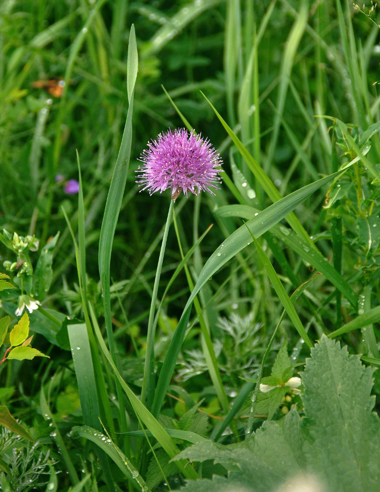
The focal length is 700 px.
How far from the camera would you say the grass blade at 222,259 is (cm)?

That's 33.5 centimeters.

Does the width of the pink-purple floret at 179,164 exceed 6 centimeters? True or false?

false

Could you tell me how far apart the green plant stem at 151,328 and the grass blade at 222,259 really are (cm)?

~4.8 centimeters

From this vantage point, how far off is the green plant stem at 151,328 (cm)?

33.9 centimeters, roughly.

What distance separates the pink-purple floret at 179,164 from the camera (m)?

The camera is 0.327 meters from the pink-purple floret at 179,164.

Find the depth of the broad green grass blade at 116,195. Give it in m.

Approximately 0.340 meters.

